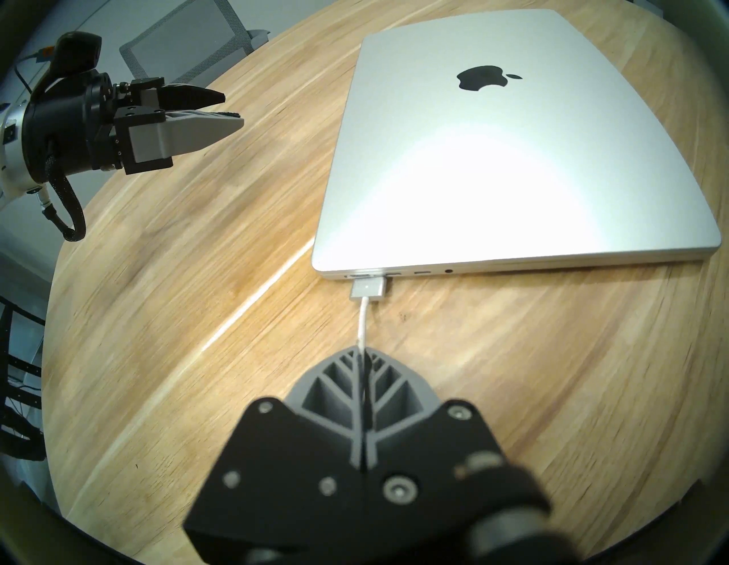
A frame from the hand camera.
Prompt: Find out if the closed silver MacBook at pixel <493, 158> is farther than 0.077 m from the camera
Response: yes

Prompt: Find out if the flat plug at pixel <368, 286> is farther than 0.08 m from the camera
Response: yes

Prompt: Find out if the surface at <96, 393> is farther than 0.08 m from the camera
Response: yes

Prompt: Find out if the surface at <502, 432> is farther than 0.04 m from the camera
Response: yes

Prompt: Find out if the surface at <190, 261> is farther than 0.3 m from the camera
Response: no

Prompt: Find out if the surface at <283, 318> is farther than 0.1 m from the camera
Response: yes

